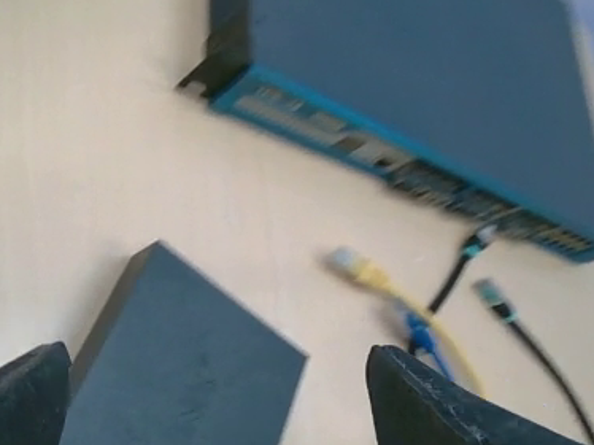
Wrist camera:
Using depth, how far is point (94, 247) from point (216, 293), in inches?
~2.3 inches
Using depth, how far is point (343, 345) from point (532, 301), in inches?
~9.7 inches
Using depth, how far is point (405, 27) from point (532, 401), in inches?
~11.7 inches
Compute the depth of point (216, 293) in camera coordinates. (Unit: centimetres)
~28.3 centimetres
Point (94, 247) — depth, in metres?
~0.275 metres
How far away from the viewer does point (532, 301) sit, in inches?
~21.3 inches
